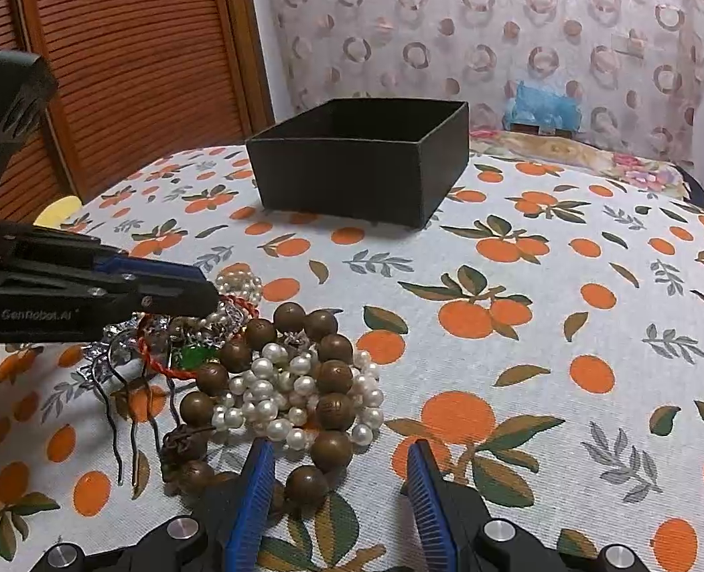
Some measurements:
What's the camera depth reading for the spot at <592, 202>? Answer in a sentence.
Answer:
From the lens, the spot at <592, 202> is about 0.272 m away.
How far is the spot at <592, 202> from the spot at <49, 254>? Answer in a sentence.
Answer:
The Euclidean distance from the spot at <592, 202> to the spot at <49, 254> measures 0.350 m.
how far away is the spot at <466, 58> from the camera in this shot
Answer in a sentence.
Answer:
In this image, the depth of the spot at <466, 58> is roughly 1.793 m.
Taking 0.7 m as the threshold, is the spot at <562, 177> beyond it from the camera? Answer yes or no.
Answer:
No
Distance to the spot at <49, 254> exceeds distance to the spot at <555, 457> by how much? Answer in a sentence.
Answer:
From the viewpoint, the spot at <49, 254> is farther than the spot at <555, 457> by approximately 0.040 m.
